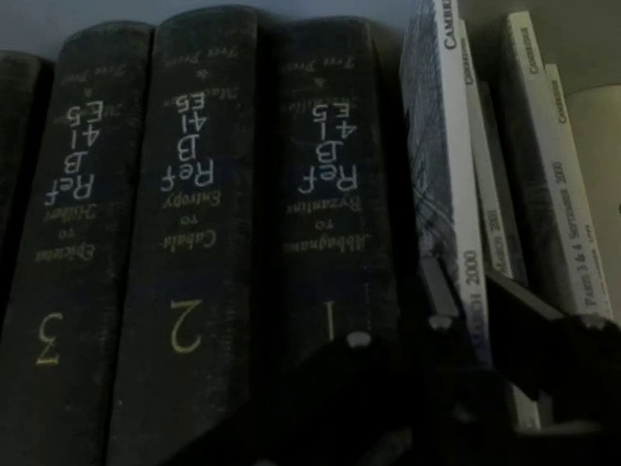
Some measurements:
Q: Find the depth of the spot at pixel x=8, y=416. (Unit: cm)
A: 18.5 centimetres
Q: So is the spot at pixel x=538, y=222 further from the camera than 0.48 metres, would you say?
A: No
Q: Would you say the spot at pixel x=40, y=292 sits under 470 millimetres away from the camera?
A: Yes
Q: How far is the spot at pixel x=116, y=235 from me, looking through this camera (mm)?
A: 201 millimetres
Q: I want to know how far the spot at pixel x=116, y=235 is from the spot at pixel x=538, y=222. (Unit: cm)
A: 14.9 centimetres
